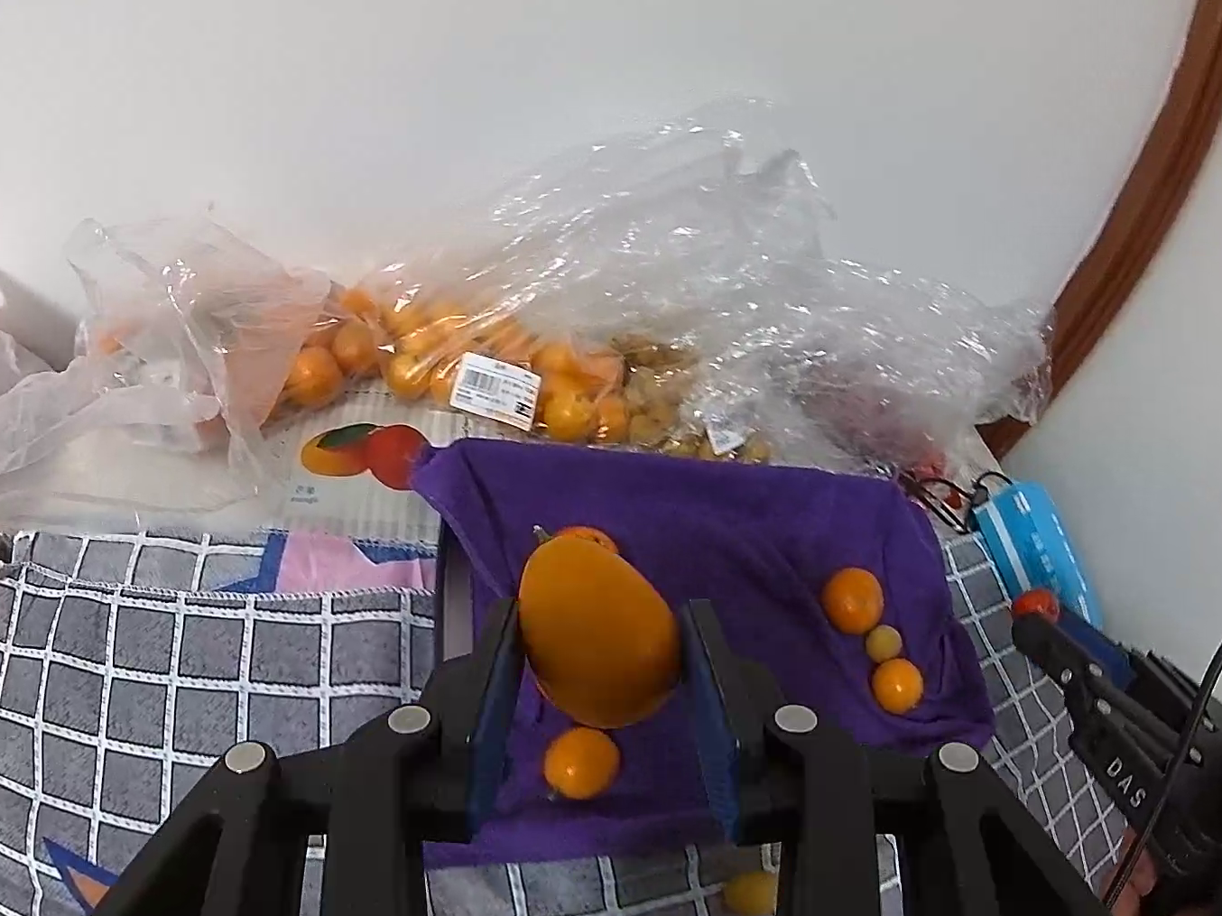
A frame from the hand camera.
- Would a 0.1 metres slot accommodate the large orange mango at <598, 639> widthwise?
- Yes.
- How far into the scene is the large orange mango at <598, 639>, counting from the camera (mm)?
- 105 millimetres, roughly.
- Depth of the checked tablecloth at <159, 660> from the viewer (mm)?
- That's 201 millimetres.
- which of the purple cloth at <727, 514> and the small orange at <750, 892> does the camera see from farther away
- The purple cloth sits farther back.
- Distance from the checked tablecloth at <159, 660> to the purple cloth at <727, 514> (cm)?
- I'd say 34.4 centimetres.
